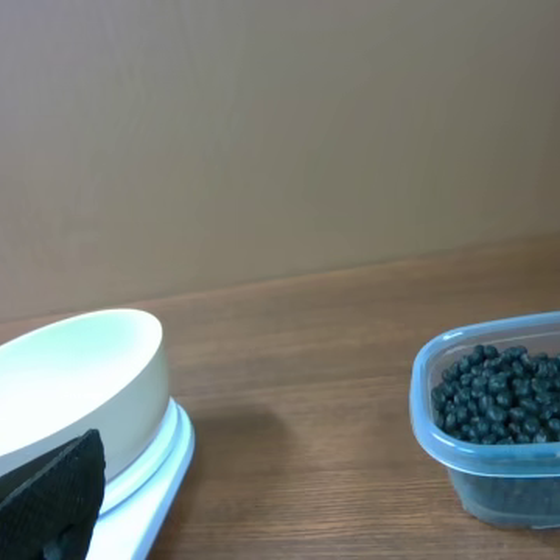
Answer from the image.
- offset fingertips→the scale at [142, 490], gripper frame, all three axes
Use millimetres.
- 135 millimeters to the left / 188 millimeters down / 165 millimeters forward
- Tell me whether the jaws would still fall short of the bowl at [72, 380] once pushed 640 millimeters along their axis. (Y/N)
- N
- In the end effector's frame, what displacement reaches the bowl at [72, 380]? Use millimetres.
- 225 millimeters to the left / 171 millimeters down / 261 millimeters forward
